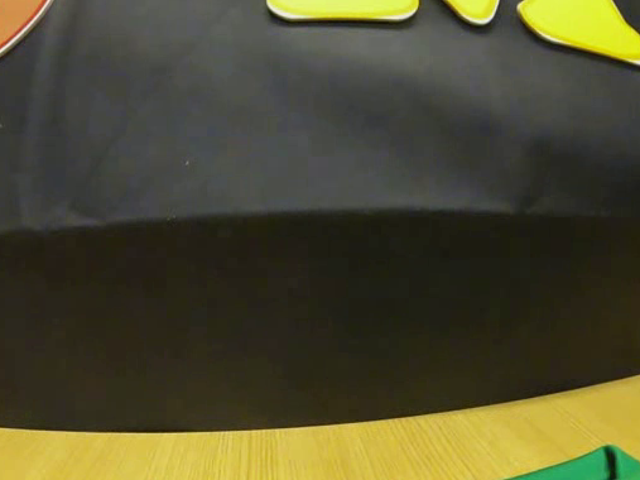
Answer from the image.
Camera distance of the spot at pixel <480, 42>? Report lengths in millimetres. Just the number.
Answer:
284
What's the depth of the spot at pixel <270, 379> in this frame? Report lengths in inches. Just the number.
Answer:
10.0
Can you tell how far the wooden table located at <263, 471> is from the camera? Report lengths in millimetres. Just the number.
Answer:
205
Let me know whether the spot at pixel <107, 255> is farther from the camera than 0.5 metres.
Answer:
no
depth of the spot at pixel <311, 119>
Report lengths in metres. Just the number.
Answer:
0.248
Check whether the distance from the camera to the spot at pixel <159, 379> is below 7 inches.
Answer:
no
